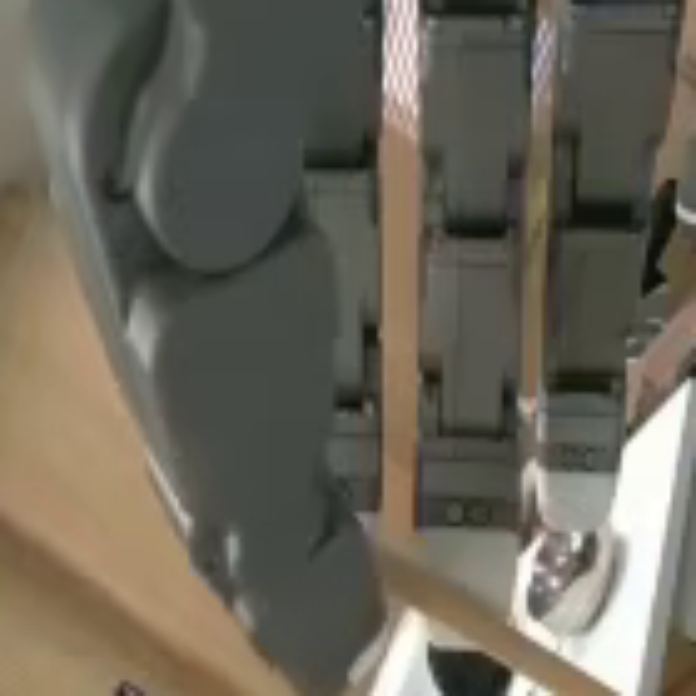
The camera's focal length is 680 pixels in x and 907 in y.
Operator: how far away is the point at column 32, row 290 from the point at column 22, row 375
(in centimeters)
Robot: 27 centimeters.
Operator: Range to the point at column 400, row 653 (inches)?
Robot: 37 inches.
